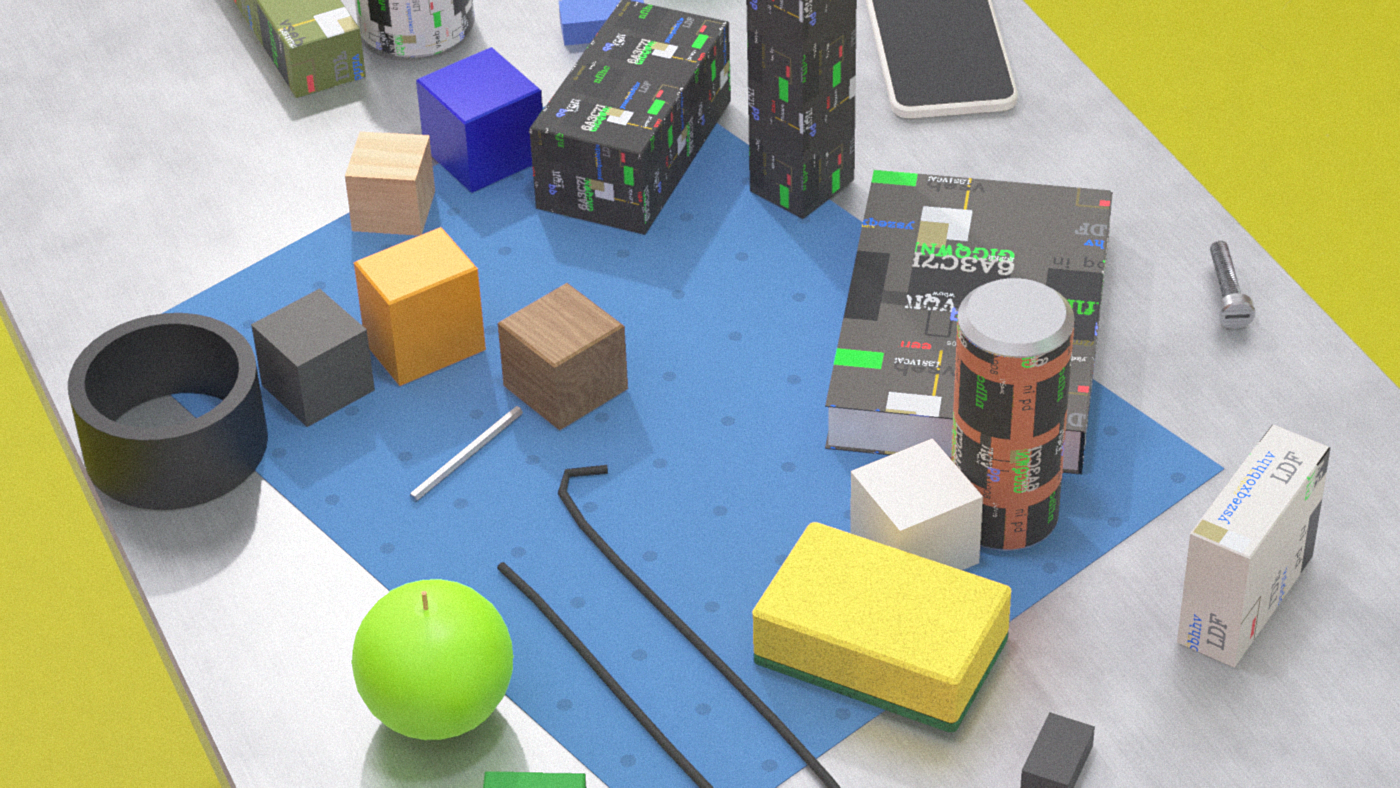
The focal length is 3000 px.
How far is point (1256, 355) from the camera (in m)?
1.54
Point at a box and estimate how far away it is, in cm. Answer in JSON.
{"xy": [631, 116], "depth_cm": 160.5}
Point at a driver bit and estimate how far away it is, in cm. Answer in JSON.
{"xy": [465, 454], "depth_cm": 149.3}
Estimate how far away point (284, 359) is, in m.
1.50
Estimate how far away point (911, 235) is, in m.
1.57
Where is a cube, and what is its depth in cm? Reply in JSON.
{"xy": [313, 357], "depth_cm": 149.3}
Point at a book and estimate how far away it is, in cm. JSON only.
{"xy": [925, 288], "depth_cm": 153.7}
